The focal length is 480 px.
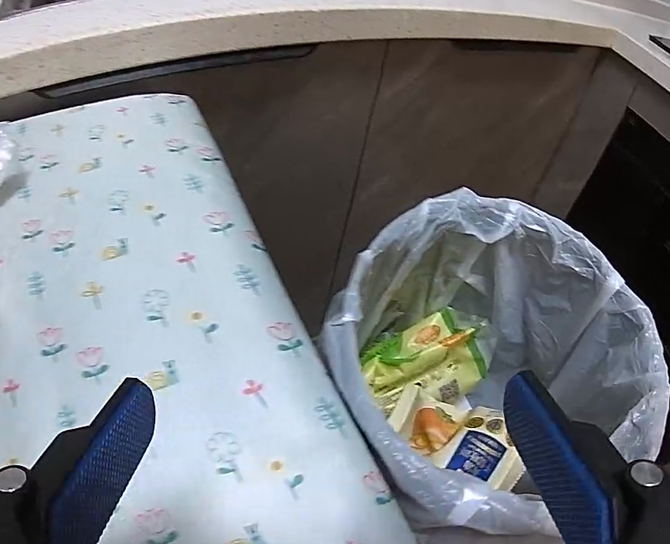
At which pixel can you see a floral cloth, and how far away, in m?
(139, 299), 0.265 m

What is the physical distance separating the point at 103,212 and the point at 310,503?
234mm

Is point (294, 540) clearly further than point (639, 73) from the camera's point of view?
No

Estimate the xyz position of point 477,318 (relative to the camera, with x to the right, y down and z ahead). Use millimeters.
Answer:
(131, 44, 426)

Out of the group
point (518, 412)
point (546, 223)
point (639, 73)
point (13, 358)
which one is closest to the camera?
point (518, 412)

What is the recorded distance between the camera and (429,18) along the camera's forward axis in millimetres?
507

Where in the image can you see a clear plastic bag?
(595,283)

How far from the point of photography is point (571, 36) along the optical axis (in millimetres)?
642

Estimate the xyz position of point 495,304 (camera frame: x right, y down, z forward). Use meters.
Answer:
(0.147, 0.031, 0.417)

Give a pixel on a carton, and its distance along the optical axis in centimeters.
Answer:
(443, 391), 41.7 centimeters

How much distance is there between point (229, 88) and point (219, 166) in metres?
0.17

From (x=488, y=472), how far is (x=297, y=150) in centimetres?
44.4

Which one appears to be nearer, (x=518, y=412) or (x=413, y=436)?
(x=518, y=412)

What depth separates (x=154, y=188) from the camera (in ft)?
1.07

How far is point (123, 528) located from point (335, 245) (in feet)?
2.12

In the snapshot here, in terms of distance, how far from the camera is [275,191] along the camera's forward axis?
0.63 metres

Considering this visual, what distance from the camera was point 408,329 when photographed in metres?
0.45

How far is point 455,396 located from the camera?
0.42m

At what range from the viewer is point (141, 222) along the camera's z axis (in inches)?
11.98

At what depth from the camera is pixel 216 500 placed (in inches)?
7.92
